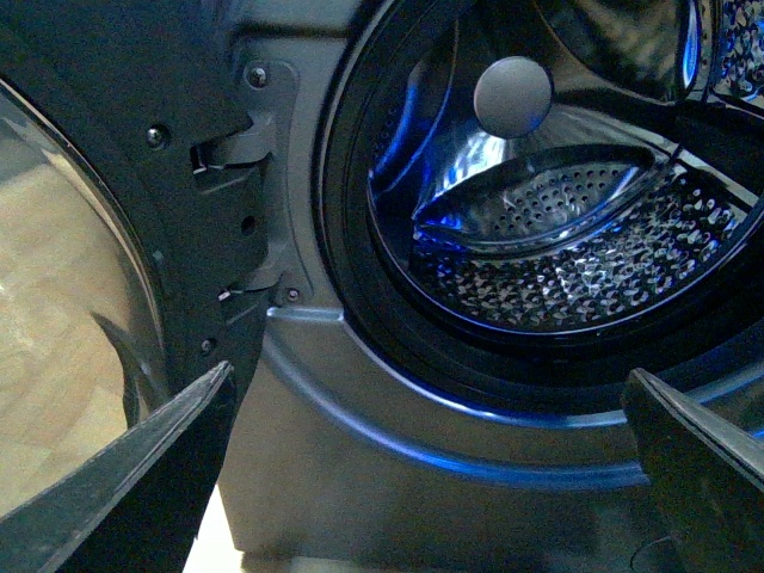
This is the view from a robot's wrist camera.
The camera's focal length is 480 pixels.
The separation between the fingertips and the washing machine @ x=438, y=382 measures 0.302 metres.
